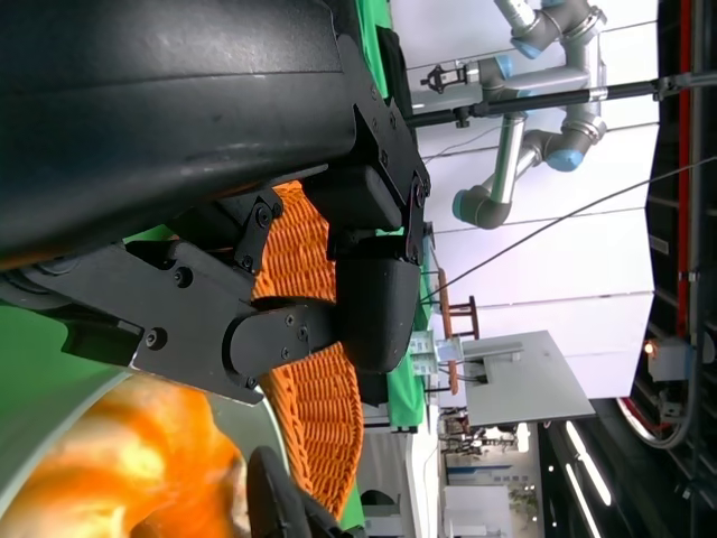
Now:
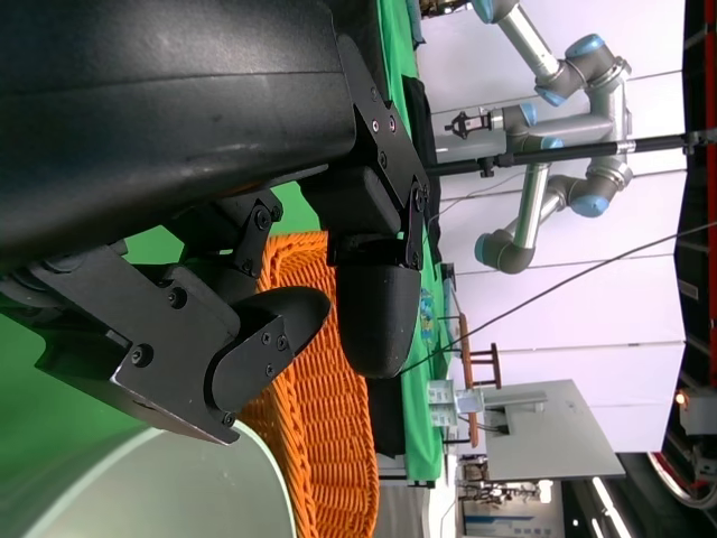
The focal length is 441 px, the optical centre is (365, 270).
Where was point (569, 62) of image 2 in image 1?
[545, 12]
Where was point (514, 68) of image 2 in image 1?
[490, 20]
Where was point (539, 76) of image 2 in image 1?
[515, 28]
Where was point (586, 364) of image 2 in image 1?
[561, 316]
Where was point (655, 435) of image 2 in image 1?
[624, 381]
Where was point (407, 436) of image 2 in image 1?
[389, 385]
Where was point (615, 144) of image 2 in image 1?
[588, 91]
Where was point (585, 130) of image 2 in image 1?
[560, 83]
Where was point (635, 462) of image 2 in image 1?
[606, 408]
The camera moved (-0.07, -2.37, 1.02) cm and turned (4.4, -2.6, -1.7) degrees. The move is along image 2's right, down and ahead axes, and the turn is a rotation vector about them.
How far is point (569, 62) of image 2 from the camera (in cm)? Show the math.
In image 1: (545, 12)
Lens distortion: small
Without the rotation = (545, 12) rotated by (-4.4, 2.6, 1.7) degrees = (568, 57)
Parallax in y = 57 − 62 = -5 px, too small to triangulate
Depth ≈ 136.8 cm
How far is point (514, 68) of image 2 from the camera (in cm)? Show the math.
In image 1: (490, 20)
Lens distortion: small
Without the rotation = (490, 20) rotated by (-4.4, 2.6, 1.7) degrees = (513, 64)
Parallax in y = 64 − 68 = -4 px, too small to triangulate
Depth ≈ 159.0 cm
